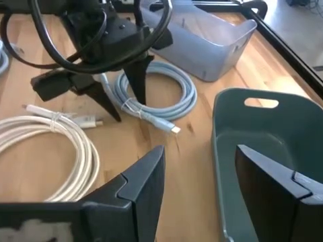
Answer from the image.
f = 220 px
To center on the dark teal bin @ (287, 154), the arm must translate right.
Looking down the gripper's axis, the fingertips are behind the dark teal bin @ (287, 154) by 18 centimeters.
